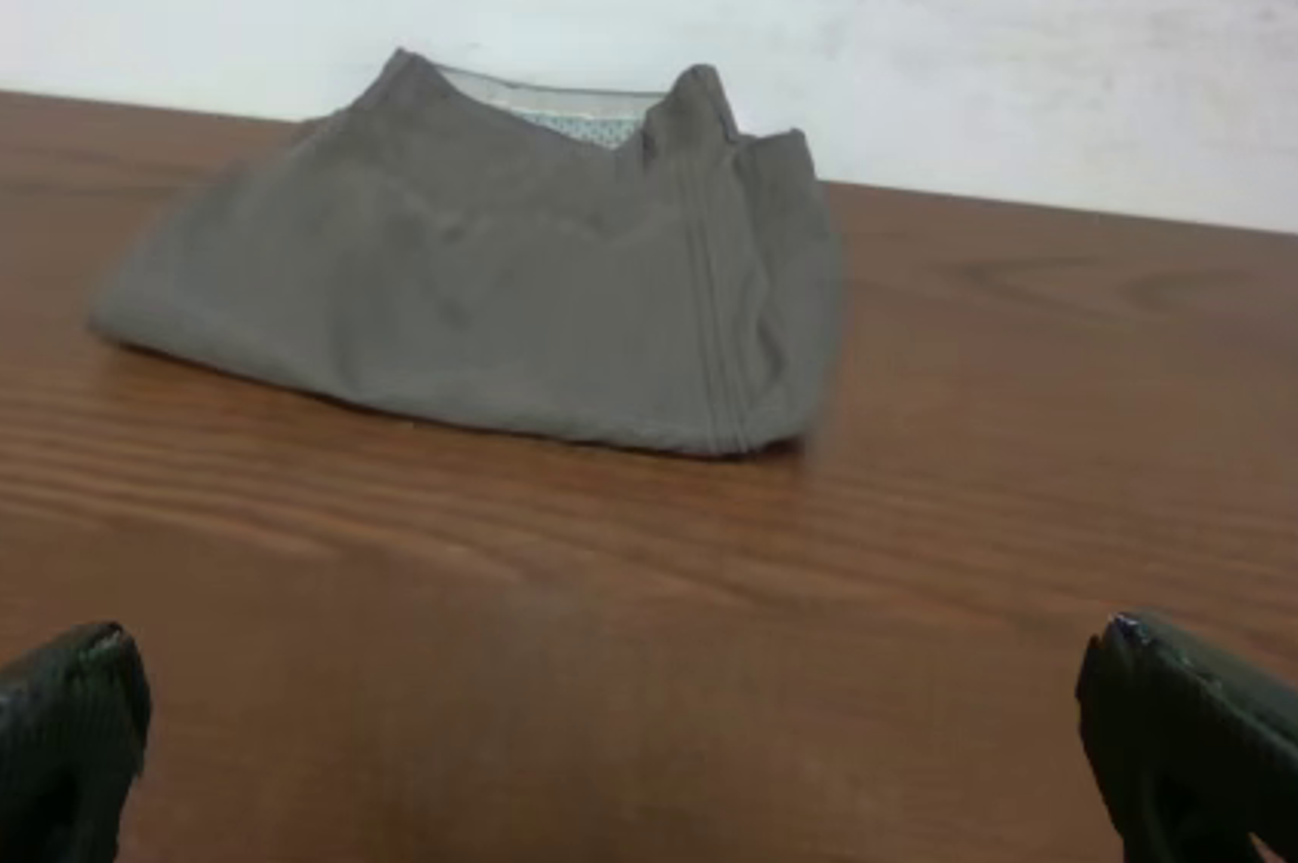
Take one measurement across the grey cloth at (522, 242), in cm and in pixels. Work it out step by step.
Actual size ≈ 30.0 cm
Edges: (174, 208), (838, 274)
Apparent size = sqrt((838 - 174)^2 + (274 - 208)^2) = 667 px
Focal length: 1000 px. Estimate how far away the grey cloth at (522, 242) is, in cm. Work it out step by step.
Distance from the camera = focal length * actual size / apparent size = 1000 * 30.0 / 667 = 45.0 cm
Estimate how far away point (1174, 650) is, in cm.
8.4
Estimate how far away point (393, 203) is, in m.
0.472
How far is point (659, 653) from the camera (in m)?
0.297
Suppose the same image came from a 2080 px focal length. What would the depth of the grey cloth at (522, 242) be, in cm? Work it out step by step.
Distance from the camera = focal length * actual size / apparent size = 2080 * 30.0 / 667 = 93.6 cm
